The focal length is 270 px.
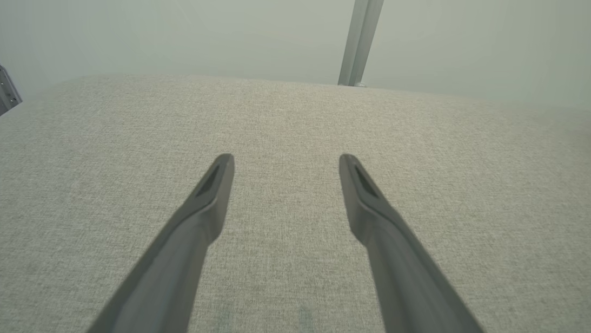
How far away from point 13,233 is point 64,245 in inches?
1.61

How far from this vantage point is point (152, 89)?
33.2cm

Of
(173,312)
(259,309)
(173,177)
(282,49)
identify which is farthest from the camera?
(282,49)

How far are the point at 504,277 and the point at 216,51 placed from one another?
65.4 cm

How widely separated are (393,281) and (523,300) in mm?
182

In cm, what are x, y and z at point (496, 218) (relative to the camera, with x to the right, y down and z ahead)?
(16.8, 4.3, 22.9)

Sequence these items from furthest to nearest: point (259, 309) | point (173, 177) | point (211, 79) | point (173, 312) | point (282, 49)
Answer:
point (282, 49) > point (211, 79) > point (173, 177) > point (259, 309) > point (173, 312)

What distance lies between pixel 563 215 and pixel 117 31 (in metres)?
0.819

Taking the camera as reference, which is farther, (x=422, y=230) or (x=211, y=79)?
(x=211, y=79)

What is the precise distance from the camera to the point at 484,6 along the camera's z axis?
610 millimetres

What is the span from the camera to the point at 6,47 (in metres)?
0.557

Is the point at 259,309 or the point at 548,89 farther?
the point at 548,89

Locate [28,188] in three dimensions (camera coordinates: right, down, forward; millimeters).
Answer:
(-212, 18, 193)

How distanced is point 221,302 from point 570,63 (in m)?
1.028

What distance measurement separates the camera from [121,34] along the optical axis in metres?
0.575

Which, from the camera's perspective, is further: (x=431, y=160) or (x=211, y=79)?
(x=211, y=79)

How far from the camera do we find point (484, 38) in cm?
65.9

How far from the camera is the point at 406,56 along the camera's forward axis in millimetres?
676

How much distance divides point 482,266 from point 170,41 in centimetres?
69.4

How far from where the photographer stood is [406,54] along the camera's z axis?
2.213 feet

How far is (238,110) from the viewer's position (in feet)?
1.022

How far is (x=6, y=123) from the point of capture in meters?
0.248

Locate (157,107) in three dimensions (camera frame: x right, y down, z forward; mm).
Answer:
(-162, -69, 298)
